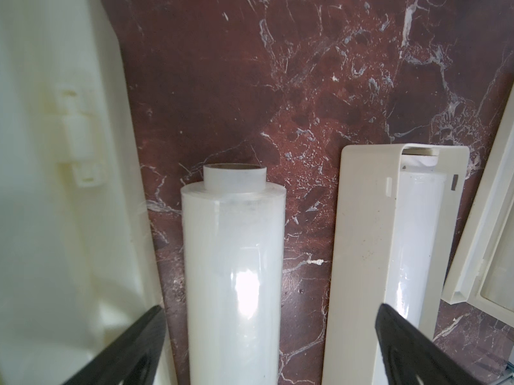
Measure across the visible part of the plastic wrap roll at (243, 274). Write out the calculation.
Physical span ≈ 6.0 cm
Endpoints: (185, 274), (281, 274)
Span in pixels = 281 − 185 = 96 px
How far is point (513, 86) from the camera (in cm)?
30.7
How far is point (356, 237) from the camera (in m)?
0.197
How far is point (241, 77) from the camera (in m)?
0.162
